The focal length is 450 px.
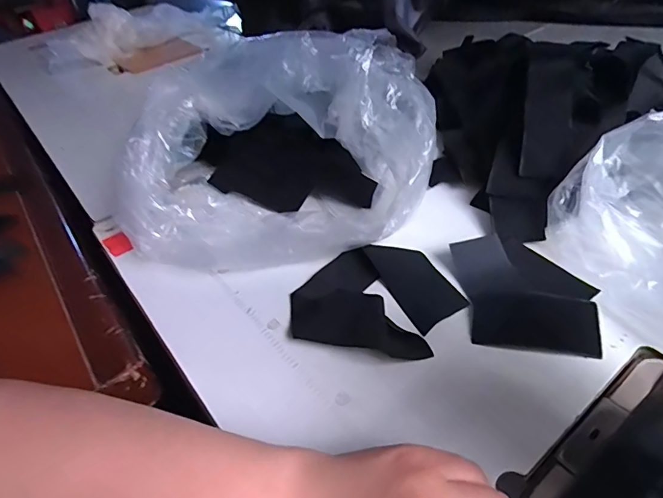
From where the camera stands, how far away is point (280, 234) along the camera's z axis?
473 millimetres

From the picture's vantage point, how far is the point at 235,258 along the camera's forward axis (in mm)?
476

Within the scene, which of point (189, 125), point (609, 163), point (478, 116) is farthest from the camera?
point (478, 116)

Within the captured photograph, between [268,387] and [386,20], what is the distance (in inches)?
30.05

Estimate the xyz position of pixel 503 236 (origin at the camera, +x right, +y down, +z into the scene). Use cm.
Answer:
(17.4, -1.2, 45.0)

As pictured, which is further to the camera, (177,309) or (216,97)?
(216,97)

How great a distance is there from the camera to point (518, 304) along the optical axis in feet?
1.279

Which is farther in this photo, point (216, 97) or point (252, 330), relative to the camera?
point (216, 97)

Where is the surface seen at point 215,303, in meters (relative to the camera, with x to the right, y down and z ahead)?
(-0.112, 0.053, 0.436)

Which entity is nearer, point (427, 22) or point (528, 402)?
point (528, 402)

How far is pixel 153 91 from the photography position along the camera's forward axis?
0.507 metres

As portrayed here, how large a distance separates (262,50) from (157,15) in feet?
2.912

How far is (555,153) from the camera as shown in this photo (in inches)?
18.50

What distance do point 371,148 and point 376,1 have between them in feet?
1.746

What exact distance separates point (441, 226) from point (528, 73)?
0.715 ft

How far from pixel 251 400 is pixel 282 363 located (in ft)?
0.127

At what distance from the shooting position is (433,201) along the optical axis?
522 mm

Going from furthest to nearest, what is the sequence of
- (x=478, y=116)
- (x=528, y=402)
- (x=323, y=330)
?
(x=478, y=116) → (x=323, y=330) → (x=528, y=402)

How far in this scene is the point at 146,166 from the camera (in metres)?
0.490

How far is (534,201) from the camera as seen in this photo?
1.512 ft

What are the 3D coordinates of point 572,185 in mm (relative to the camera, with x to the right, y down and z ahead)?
(237, -62, 436)

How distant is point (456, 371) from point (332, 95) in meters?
0.301

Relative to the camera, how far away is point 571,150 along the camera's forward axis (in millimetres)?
467
